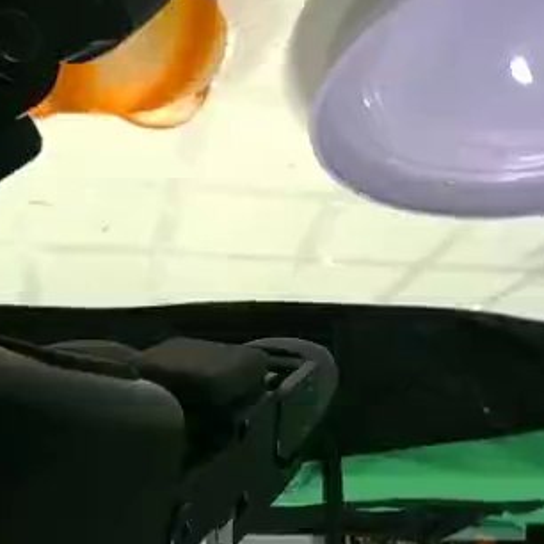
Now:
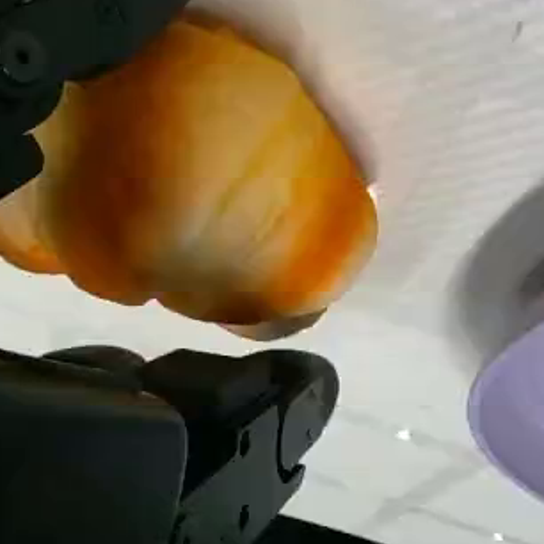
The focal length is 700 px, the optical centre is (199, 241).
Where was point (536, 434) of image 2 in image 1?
[361, 156]
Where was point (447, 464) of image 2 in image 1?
[320, 210]
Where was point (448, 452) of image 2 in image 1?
[319, 199]
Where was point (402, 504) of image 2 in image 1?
[298, 257]
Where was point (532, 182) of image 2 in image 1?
out of view
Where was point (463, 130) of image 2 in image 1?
out of view
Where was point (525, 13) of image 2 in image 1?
out of view
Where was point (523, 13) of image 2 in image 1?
out of view
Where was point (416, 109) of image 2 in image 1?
out of view
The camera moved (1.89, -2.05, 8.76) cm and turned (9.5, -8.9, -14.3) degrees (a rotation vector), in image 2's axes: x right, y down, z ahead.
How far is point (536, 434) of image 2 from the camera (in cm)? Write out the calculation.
Match in image 1: (361, 156)
Lens distortion: small
With the camera's turn undone = (361, 156) rotated by (-9.5, 8.9, 14.3) degrees = (482, 329)
Parallax in y = 329 - 434 = -105 px
Pixels from centre = 329 - 241 = 88 px
Depth = (focal length * move down - pixels from centre * move ahead) / parallax = (700 * (-2.05) - 88 * 8.76) / (-105) = (-1435 - 770.88) / (-105) = -2205.88 / (-105) = 21.0 cm
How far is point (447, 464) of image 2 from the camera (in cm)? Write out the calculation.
Match in image 1: (320, 210)
Lens distortion: small
With the camera's turn undone = (320, 210) rotated by (-9.5, 8.9, 14.3) degrees = (426, 373)
Parallax in y = 373 - 464 = -91 px
Pixels from centre = 373 - 241 = 132 px
Depth = (focal length * move down - pixels from centre * move ahead) / parallax = (700 * (-2.05) - 132 * 8.76) / (-91) = (-1435 - 1156.32) / (-91) = -2591.32 / (-91) = 28.5 cm
